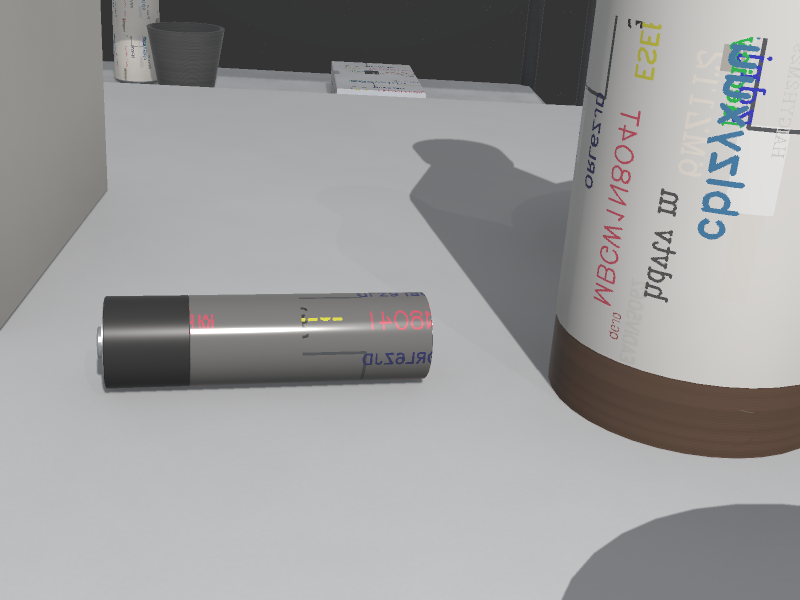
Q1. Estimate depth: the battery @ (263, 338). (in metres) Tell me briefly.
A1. Estimated at 0.205 metres.

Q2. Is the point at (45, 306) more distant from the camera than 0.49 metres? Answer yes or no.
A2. No

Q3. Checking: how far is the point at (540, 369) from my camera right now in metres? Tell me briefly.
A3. The depth is 0.231 metres.

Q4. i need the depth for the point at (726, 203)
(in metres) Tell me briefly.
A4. Its depth is about 0.182 metres.

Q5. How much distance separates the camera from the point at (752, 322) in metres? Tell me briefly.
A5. I'd estimate 0.189 metres.

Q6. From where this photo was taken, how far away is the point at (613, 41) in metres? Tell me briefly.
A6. It's roughly 0.189 metres from the lens.

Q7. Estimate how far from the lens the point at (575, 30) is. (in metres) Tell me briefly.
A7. The depth is 2.859 metres.

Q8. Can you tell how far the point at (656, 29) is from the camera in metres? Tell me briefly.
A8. About 0.180 metres from the camera.

